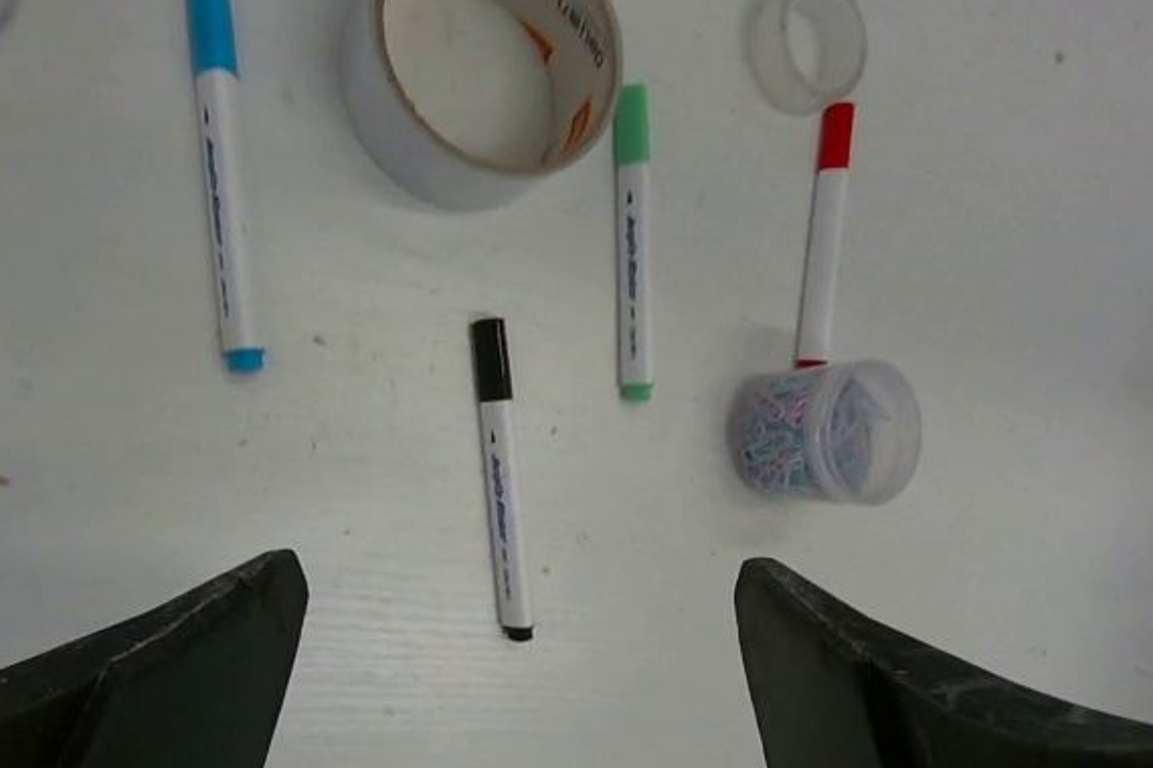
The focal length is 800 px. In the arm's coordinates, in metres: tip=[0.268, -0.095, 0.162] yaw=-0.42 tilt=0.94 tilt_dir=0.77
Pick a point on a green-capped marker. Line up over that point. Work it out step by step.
Green-capped marker: at (638, 166)
Where the gripper would land: (343, 514)
Error right in the picture ≈ 0.112 m
Error up in the picture ≈ 0.134 m
Picture right, in the arm's axes = (cos(yaw), sin(yaw)) = (cos(-0.42), sin(-0.42)) = (0.913, -0.408)
Picture up, in the arm's axes = (-sin(yaw), cos(yaw)) = (0.408, 0.913)
Move = error right × picture right + error up × picture up = 0.112 × (0.913, -0.408) + 0.134 × (0.408, 0.913) = (0.157, 0.077) m
Goal = tip + move = (0.268, -0.095) + (0.157, 0.077) = (0.425, -0.018) m
Distance to move = √(0.157² + 0.077²) = 0.175 m
Already lined up (within 0.02 m)? 0.175 ≥ 0.02, so no
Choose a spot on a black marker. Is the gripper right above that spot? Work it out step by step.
Black marker: at (486, 332)
Where the gripper would land: (343, 514)
Error right in the picture ≈ 0.050 m
Error up in the picture ≈ 0.066 m
Picture right, in the arm's axes = (cos(yaw), sin(yaw)) = (cos(-0.42), sin(-0.42)) = (0.913, -0.408)
Picture up, in the arm's axes = (-sin(yaw), cos(yaw)) = (0.408, 0.913)
Move = error right × picture right + error up × picture up = 0.050 × (0.913, -0.408) + 0.066 × (0.408, 0.913) = (0.073, 0.040) m
Goal = tip + move = (0.268, -0.095) + (0.073, 0.040) = (0.341, -0.055) m
Distance to move = √(0.073² + 0.040²) = 0.083 m
Lined up (within 0.02 m)? 0.083 ≥ 0.02, so no
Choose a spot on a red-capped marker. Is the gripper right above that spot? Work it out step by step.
Red-capped marker: at (836, 122)
Where the gripper would land: (343, 514)
Error right in the picture ≈ 0.216 m
Error up in the picture ≈ 0.171 m
Picture right, in the arm's axes = (cos(yaw), sin(yaw)) = (cos(-0.42), sin(-0.42)) = (0.913, -0.408)
Picture up, in the arm's axes = (-sin(yaw), cos(yaw)) = (0.408, 0.913)
Move = error right × picture right + error up × picture up = 0.216 × (0.913, -0.408) + 0.171 × (0.408, 0.913) = (0.267, 0.068) m
Goal = tip + move = (0.268, -0.095) + (0.267, 0.068) = (0.535, -0.027) m
Distance to move = √(0.267² + 0.068²) = 0.276 m
Lined up (within 0.02 m)? 0.276 ≥ 0.02, so no
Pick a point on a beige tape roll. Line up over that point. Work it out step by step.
Beige tape roll: at (571, 25)
Where the gripper would land: (343, 514)
Error right in the picture ≈ 0.071 m
Error up in the picture ≈ 0.171 m
Picture right, in the arm's axes = (cos(yaw), sin(yaw)) = (cos(-0.42), sin(-0.42)) = (0.913, -0.408)
Picture up, in the arm's axes = (-sin(yaw), cos(yaw)) = (0.408, 0.913)
Move = error right × picture right + error up × picture up = 0.071 × (0.913, -0.408) + 0.171 × (0.408, 0.913) = (0.135, 0.127) m
Goal = tip + move = (0.268, -0.095) + (0.135, 0.127) = (0.403, 0.032) m
Distance to move = √(0.135² + 0.127²) = 0.185 m
Already lined up (within 0.02 m)? 0.185 ≥ 0.02, so no
